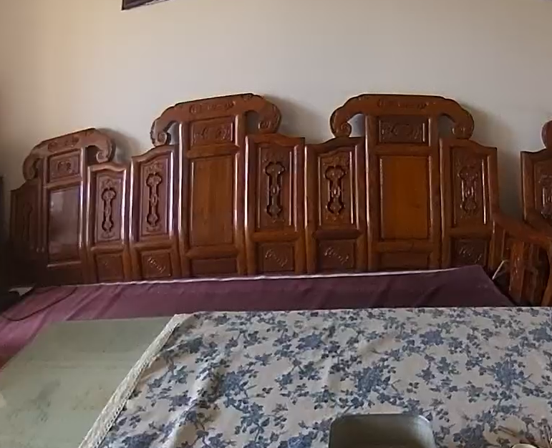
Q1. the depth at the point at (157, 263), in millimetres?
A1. About 1717mm.

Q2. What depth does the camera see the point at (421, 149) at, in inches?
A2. About 60.9in.

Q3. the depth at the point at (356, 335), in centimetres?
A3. About 81.8cm.

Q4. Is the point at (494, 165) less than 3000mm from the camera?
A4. Yes.

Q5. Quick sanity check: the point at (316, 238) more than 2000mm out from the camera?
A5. No.

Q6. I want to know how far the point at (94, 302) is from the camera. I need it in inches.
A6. About 59.7in.

